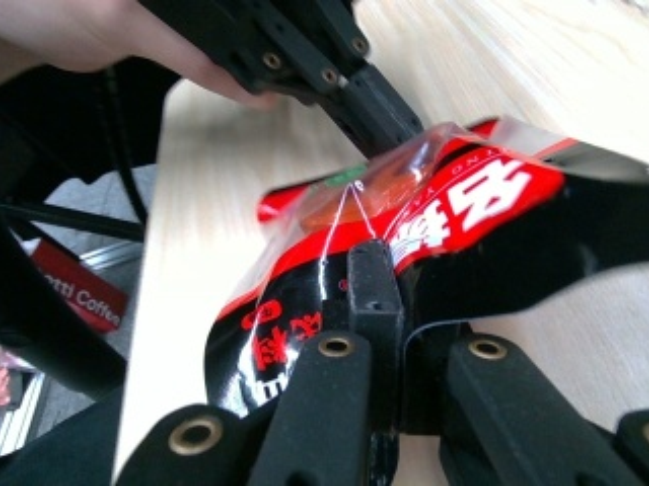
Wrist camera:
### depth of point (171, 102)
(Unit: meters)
About 0.309 m

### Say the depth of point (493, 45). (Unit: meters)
About 0.223 m

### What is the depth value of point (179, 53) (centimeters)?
About 16.2 cm

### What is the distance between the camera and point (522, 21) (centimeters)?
About 22.7 cm

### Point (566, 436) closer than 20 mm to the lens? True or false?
False

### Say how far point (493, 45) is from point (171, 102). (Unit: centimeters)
About 21.1 cm

